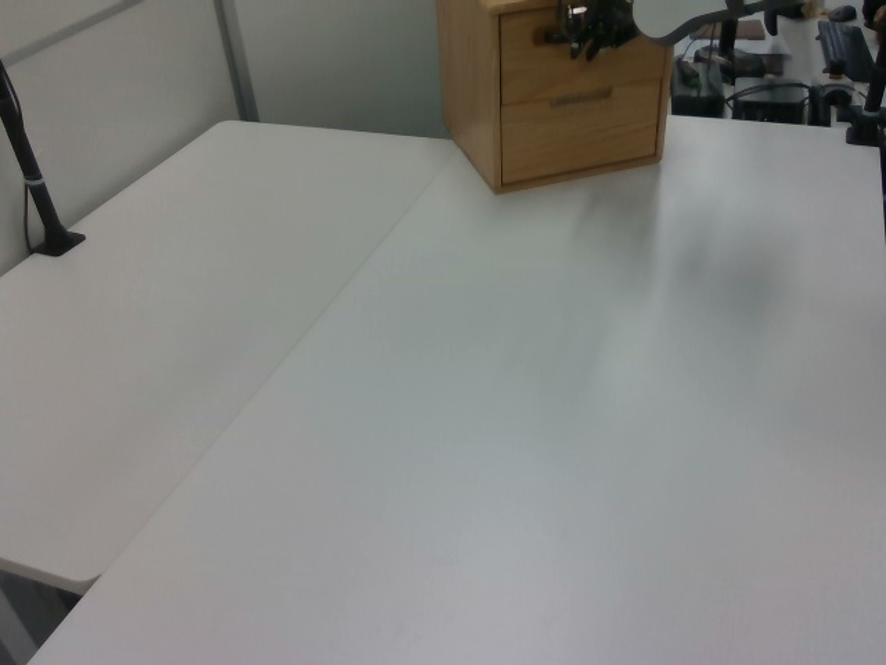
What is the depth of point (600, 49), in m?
1.404
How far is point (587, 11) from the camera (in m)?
1.318
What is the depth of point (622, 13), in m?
1.279
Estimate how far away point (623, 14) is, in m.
1.281
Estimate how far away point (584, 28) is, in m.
1.368
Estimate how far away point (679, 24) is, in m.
1.099
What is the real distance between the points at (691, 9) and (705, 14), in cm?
1.9
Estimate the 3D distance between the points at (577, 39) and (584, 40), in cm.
1.2
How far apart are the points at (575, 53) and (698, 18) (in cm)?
35.5
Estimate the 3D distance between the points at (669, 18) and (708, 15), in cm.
5.1
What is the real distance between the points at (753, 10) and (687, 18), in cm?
8.7
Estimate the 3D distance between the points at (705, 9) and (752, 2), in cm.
6.1
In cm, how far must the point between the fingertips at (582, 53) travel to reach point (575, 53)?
2.4
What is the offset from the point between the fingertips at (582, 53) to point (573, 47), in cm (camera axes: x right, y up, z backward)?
-1.8, 0.0, 2.8
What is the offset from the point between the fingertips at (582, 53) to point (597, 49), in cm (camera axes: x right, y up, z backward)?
2.1, -0.3, 2.9
